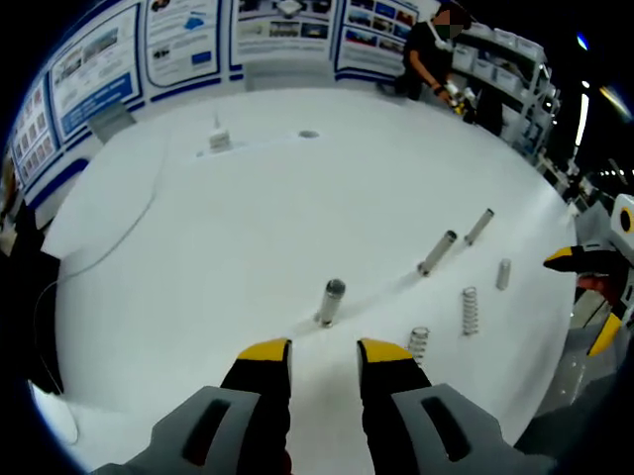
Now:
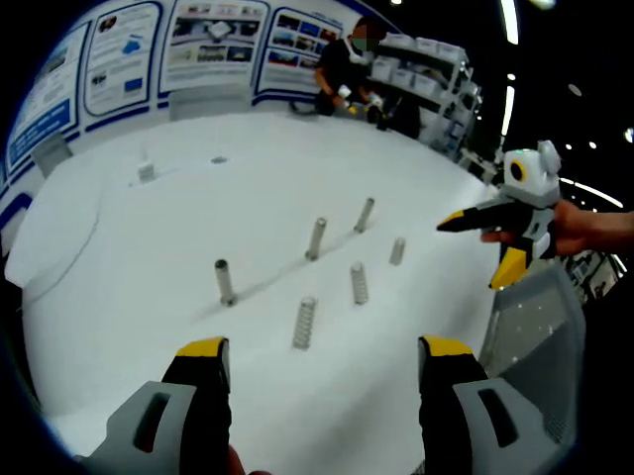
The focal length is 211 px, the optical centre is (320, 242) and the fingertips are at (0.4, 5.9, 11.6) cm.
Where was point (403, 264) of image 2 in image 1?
[508, 290]
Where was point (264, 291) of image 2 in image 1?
[369, 309]
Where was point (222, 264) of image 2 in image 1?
[338, 288]
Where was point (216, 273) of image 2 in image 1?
[324, 295]
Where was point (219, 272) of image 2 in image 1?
[329, 296]
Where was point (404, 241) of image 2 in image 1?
[509, 264]
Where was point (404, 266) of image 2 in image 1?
[509, 292]
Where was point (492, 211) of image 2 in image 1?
[595, 255]
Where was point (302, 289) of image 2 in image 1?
[412, 311]
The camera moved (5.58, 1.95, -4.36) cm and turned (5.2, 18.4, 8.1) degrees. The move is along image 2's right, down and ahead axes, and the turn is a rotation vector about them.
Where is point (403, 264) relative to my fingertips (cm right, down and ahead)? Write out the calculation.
Match in image 1: (508, 290)
Lens distortion: too large to triangulate
Estimated depth ≈ 29.7 cm
Right of the camera ≈ 12.4 cm
Down from the camera ≈ 3.4 cm
Offset = (right, down, depth) − fingertips = (12.4, 3.4, 29.7) − (0.4, 5.9, 11.6) = (12.0, -2.5, 18.1) cm
Is that point where the fingertips would close? no
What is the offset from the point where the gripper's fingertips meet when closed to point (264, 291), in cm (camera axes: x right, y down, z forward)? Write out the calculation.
Match in image 1: (369, 309)
Lens distortion: too large to triangulate
Estimated depth ≈ 21.4 cm
Right of the camera ≈ -6.0 cm
Down from the camera ≈ 5.2 cm
Offset = (right, down, depth) − fingertips = (-6.0, 5.2, 21.4) − (0.4, 5.9, 11.6) = (-6.4, -0.7, 9.8) cm
Is that point where the fingertips would close? no
